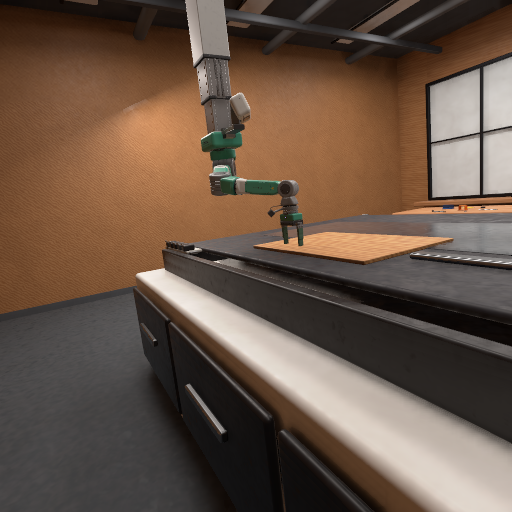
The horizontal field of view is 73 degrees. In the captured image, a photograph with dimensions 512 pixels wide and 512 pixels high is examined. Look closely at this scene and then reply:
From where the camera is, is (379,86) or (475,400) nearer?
(475,400)

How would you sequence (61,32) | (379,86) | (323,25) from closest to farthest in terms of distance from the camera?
1. (61,32)
2. (323,25)
3. (379,86)

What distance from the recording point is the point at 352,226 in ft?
7.381

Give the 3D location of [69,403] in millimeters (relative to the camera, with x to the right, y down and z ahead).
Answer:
(-1166, 922, 2142)

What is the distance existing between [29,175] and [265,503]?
15.057 feet

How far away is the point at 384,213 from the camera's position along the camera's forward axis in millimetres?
7239

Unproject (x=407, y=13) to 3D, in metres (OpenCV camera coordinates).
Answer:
(2.276, -3.643, 5.148)

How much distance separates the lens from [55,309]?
14.521 ft

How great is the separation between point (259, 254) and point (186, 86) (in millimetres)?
4319

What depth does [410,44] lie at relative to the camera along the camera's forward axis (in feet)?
18.754

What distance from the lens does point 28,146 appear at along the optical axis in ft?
13.563

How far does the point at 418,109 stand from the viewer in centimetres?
677.5

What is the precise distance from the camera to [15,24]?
3.966 metres

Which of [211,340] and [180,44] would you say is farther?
[180,44]

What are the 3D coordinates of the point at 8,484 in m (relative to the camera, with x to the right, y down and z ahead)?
(-1.104, 1.019, 1.529)

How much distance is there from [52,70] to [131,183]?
1574 millimetres

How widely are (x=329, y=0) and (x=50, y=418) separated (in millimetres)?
5048

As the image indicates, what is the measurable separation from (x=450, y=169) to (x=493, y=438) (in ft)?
22.874

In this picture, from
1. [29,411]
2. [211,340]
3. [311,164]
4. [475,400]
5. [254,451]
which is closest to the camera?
[475,400]

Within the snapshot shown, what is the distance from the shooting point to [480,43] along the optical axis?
564.6cm

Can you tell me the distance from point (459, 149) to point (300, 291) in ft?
21.775

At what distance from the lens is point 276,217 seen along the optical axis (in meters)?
5.942
